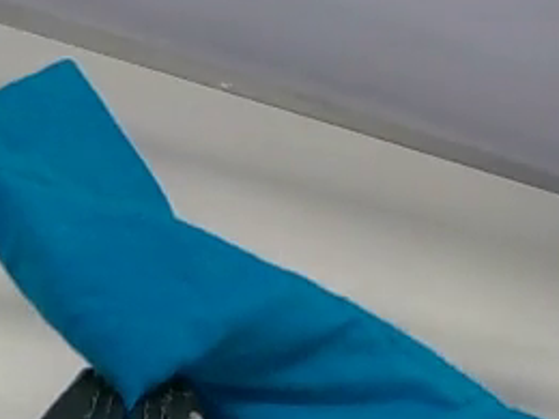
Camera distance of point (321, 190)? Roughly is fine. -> 74 cm
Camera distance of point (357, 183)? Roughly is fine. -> 77 cm
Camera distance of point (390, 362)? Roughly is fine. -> 15 cm
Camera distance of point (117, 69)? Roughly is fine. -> 69 cm
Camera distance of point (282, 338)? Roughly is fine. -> 14 cm
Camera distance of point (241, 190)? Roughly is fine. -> 70 cm
